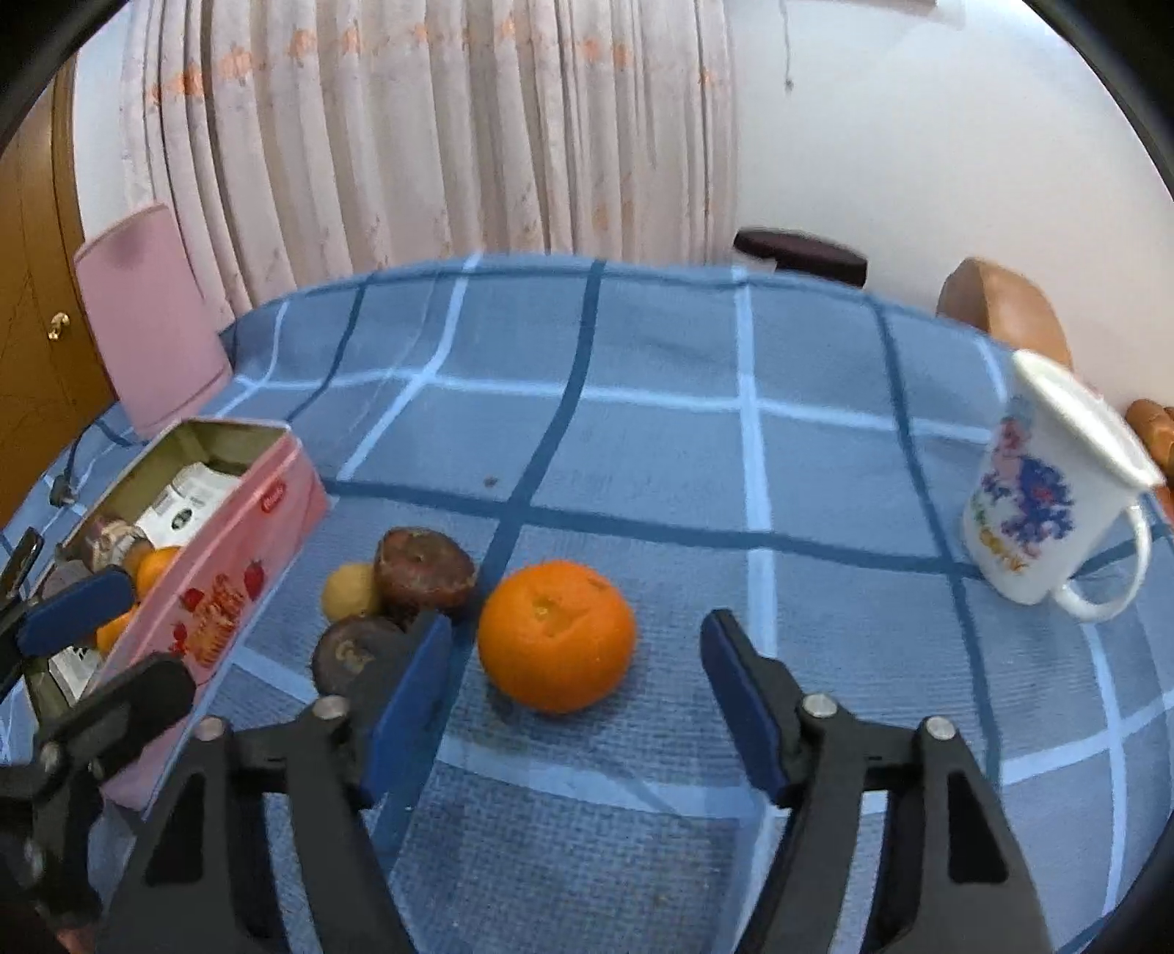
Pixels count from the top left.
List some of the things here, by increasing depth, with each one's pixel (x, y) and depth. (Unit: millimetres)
- orange fruit: [555, 637], 117 mm
- dark brown round fruit: [349, 644], 124 mm
- pink rectangular tin: [197, 610], 128 mm
- small yellow fruit: [351, 589], 142 mm
- dark brown round fruit: [417, 569], 144 mm
- brown chair: [792, 251], 1435 mm

